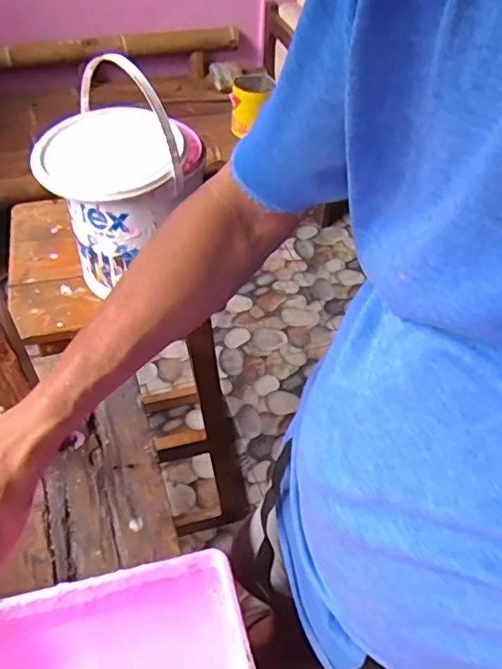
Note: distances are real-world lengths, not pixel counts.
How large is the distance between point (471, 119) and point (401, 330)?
11.9cm

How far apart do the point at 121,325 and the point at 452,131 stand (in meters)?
0.233

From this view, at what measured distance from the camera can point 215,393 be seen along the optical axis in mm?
1126

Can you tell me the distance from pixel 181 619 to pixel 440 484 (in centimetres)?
32.8

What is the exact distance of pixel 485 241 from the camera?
0.227 meters

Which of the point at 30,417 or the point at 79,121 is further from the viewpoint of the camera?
the point at 79,121

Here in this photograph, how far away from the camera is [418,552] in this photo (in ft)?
0.890

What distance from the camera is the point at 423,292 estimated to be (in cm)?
26.8

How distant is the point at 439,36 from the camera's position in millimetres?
231

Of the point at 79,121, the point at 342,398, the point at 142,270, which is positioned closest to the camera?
the point at 342,398

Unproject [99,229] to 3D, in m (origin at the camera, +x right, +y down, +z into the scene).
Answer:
(-0.188, -0.130, 0.696)

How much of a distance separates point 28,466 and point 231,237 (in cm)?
19.7

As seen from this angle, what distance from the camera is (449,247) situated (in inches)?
9.66

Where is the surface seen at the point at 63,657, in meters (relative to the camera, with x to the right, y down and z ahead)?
(-0.156, 0.268, 0.468)

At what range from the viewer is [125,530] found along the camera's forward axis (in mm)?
571

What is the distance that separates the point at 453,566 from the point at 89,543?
0.410m

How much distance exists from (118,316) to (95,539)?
0.298 meters

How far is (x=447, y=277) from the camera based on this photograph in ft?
0.828

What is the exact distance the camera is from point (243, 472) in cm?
144.0

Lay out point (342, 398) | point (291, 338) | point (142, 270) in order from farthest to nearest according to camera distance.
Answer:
point (291, 338) > point (142, 270) > point (342, 398)

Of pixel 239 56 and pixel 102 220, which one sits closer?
pixel 102 220

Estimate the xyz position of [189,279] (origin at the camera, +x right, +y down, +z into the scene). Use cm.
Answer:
(-4.2, -3.7, 38.0)

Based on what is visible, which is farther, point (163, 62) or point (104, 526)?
point (163, 62)
